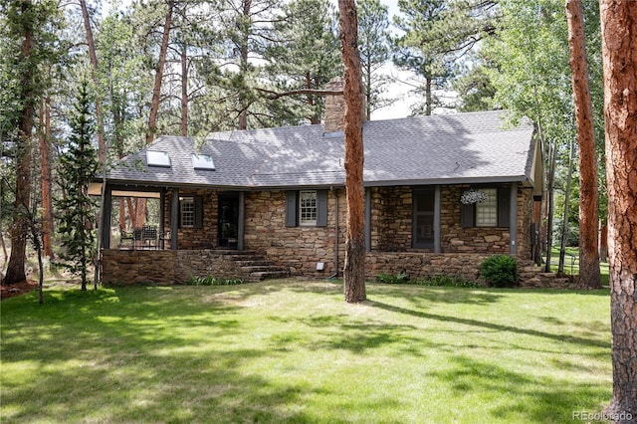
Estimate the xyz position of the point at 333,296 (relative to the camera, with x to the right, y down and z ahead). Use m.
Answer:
(0.32, 1.75, 9.72)

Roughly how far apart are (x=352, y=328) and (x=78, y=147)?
26.7ft

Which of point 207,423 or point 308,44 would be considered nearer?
point 207,423

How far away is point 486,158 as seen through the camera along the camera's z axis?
12320 mm

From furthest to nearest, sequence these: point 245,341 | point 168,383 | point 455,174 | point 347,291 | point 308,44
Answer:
point 308,44 > point 455,174 > point 347,291 > point 245,341 > point 168,383

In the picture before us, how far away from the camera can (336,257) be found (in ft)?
43.3

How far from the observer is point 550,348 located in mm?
5695

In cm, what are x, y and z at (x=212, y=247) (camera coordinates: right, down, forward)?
(-345, 115, 1522)

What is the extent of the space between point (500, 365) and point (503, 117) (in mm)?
9509

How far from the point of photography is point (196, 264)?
1302 centimetres

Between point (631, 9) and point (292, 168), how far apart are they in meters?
11.6

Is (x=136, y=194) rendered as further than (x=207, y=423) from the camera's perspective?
Yes

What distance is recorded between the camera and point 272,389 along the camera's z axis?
15.1 feet

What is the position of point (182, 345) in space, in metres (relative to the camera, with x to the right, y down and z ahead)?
(-1.82, 1.79, 6.26)

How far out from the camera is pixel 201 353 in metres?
5.87

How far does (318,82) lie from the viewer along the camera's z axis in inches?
850

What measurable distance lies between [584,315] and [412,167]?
6.35 meters

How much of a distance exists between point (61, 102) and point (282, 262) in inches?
680

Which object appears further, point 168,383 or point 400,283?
point 400,283

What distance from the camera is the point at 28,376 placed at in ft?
17.1

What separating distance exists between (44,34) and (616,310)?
12764 millimetres

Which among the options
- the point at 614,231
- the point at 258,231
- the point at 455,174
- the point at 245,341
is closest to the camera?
the point at 614,231

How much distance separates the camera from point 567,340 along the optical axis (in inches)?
239
